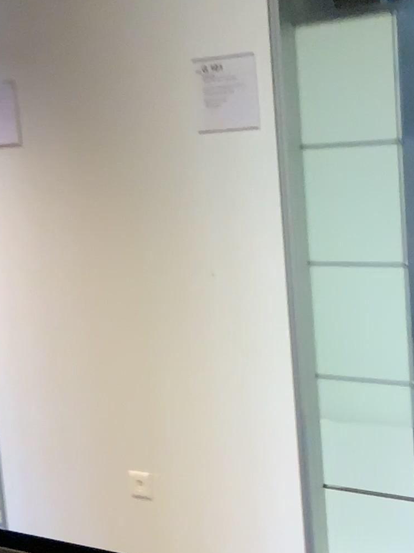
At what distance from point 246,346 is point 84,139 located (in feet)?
2.80

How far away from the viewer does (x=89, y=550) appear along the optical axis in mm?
3173

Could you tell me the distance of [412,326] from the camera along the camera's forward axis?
2455 millimetres

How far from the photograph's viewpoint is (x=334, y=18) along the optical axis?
8.37 ft

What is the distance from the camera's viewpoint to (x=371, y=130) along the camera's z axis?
2452 millimetres

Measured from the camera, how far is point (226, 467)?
9.20 feet

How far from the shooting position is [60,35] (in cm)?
285

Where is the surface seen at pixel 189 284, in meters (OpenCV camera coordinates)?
(-0.06, 0.02, 2.75)

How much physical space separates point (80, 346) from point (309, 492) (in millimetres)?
908

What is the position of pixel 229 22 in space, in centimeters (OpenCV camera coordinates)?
(7, -73, 251)

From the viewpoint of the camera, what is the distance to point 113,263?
9.51ft

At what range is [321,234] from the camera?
103 inches

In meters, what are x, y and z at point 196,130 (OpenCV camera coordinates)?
(-0.03, -0.43, 2.64)

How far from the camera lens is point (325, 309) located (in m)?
2.64
